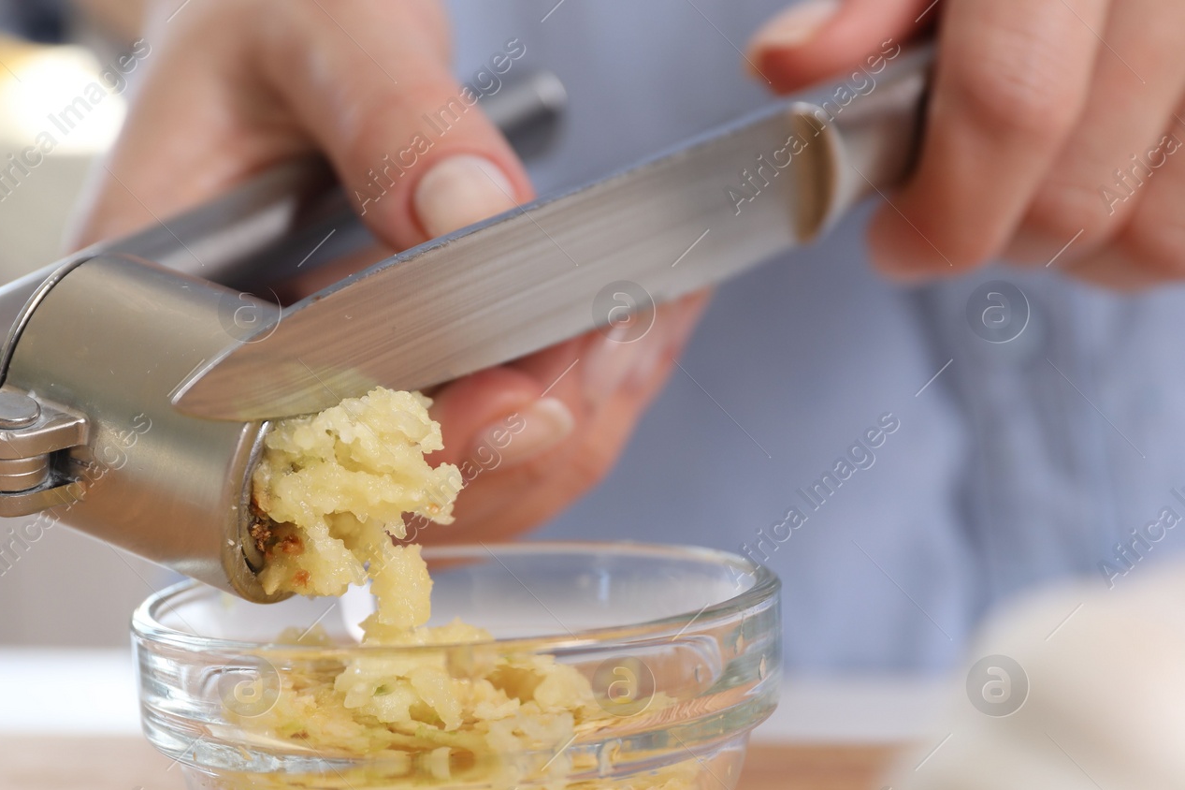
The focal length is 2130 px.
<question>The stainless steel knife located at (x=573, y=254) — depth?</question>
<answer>roughly 31.8 cm</answer>
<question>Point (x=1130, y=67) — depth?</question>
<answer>roughly 40.2 cm</answer>
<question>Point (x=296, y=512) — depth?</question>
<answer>roughly 28.1 cm</answer>
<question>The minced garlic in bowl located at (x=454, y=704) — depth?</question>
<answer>roughly 28.8 cm</answer>
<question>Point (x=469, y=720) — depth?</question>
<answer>roughly 29.2 cm</answer>
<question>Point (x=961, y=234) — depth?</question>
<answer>roughly 41.6 cm</answer>
